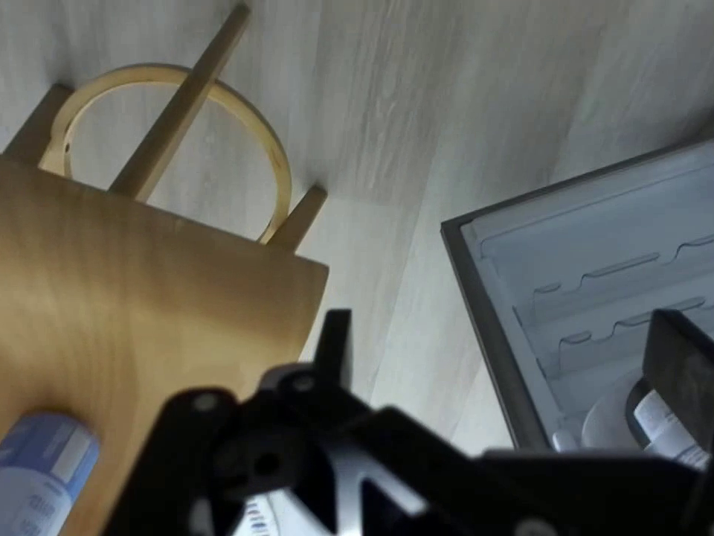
<question>how far away is the point at (27, 124) from the camera in this shot
Round it.</question>
<answer>Approx. 88 cm.</answer>
<question>Give me the range from the camera to the point at (210, 254). Round it.</question>
<answer>Approx. 35 cm.</answer>
<question>Checking: how far is the point at (492, 292) from my camera right now? Round it.</question>
<answer>Approx. 72 cm.</answer>
<question>How far from the camera would you say the point at (661, 141) is? Round it.</question>
<answer>Approx. 97 cm.</answer>
<question>Depth of the point at (11, 316) from the viewer? Round it.</question>
<answer>Approx. 35 cm.</answer>
<question>Range to the point at (458, 49)? Round it.</question>
<answer>Approx. 87 cm.</answer>
